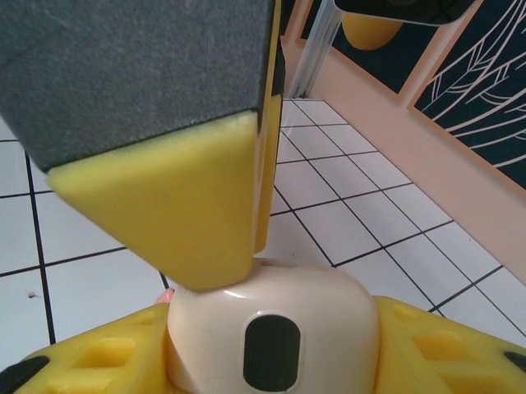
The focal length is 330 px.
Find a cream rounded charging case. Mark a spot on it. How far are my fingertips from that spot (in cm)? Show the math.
Where the fingertips would meet: pixel (269, 320), depth ≈ 9.3 cm
Cream rounded charging case: pixel (294, 328), depth ≈ 6.9 cm
Ahead = object depth - fingertip depth = 6.9 - 9.3 = -2.4 cm
Right of the fingertips ≈ 0.5 cm
Down from the fingertips ≈ -0.7 cm
Straight-line distance = sqrt(ahead^2 + right^2 + down^2) = sqrt((-2.4)^2 + 0.5^2 + (-0.7)^2) = 2.5 cm
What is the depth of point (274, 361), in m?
0.07
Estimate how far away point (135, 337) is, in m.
0.07
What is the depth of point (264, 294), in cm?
7.1
